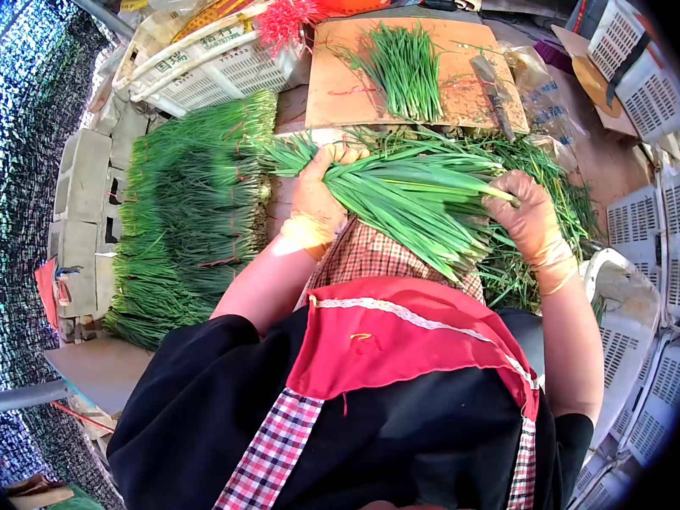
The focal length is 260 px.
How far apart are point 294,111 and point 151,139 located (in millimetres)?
682

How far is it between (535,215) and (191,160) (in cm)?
100.5

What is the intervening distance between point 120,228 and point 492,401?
1368mm

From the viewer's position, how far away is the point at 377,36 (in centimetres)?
51.5

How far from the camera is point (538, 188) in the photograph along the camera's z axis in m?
0.216

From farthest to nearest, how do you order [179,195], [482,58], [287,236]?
[179,195], [482,58], [287,236]

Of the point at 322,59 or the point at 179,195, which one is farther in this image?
the point at 179,195

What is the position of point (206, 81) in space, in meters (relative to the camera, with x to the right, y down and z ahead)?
(-0.447, -0.596, 0.662)

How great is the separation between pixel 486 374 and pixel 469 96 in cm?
60.2

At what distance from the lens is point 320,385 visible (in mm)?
149

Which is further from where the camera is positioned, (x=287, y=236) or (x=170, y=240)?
(x=170, y=240)

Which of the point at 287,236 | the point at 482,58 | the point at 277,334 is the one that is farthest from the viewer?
the point at 482,58

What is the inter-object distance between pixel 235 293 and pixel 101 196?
0.969 metres

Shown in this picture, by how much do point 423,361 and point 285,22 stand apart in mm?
707

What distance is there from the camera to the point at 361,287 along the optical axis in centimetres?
23.5

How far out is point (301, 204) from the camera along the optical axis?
1.048 ft

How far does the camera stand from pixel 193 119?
2.679ft

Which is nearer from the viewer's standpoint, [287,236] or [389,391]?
[389,391]

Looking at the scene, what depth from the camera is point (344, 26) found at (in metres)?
0.559

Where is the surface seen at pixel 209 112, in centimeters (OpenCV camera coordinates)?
(-49.6, -55.4, 81.3)

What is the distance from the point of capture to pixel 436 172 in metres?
0.274

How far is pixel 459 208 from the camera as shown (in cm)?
32.8

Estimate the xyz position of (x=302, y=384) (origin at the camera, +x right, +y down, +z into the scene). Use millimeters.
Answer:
(-22, 80, 147)
